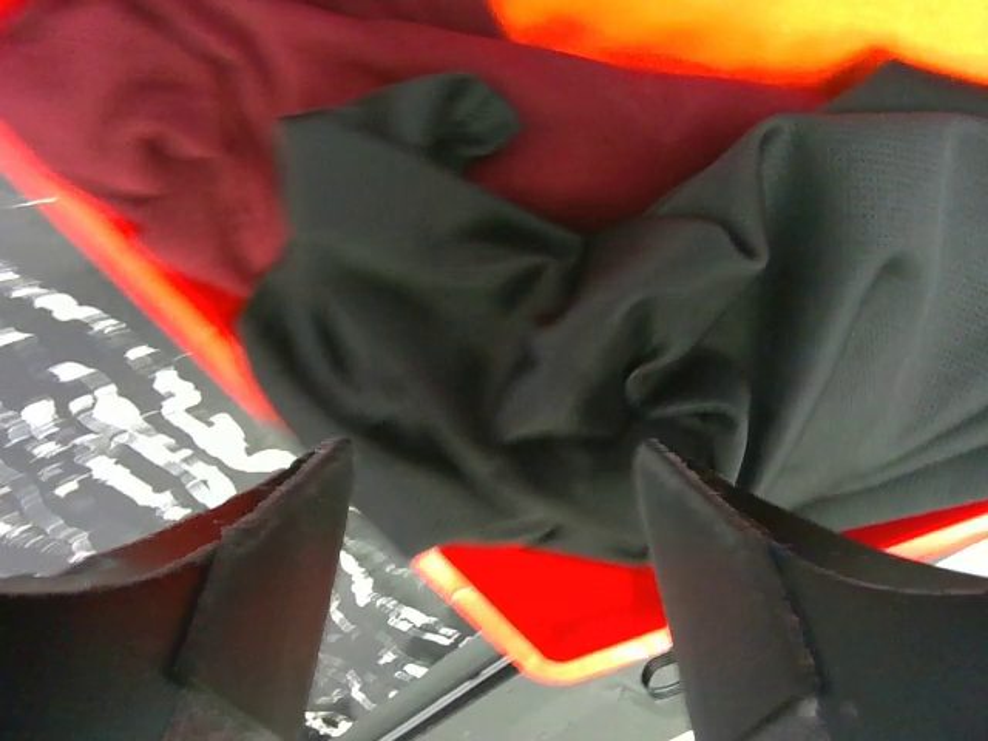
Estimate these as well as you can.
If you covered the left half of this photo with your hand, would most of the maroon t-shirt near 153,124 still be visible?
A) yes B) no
B) no
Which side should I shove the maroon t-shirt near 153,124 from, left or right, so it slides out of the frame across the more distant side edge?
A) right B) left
B) left
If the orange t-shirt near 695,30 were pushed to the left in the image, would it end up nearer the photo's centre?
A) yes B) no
A) yes
